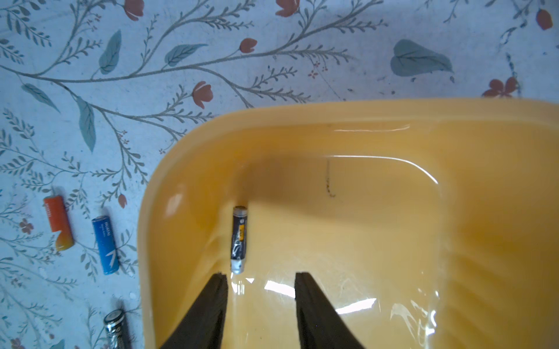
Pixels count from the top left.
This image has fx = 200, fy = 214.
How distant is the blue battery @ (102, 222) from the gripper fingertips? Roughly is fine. roughly 0.14 metres
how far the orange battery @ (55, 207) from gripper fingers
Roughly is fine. It's 0.19 metres.
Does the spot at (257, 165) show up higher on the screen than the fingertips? Yes.
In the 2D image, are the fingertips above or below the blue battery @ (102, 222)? The fingertips appear below the blue battery @ (102, 222) in the 2D image.
